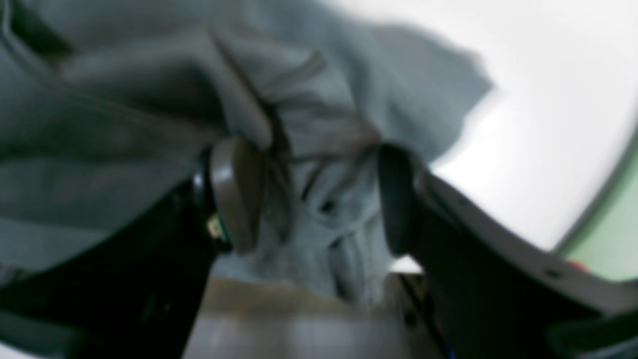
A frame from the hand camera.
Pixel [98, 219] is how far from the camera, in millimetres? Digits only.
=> 112
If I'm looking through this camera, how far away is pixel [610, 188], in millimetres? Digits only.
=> 181
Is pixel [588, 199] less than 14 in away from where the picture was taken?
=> yes
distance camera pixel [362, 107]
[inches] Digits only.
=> 4
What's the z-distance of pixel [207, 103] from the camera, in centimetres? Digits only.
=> 10
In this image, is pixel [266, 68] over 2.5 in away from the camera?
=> yes
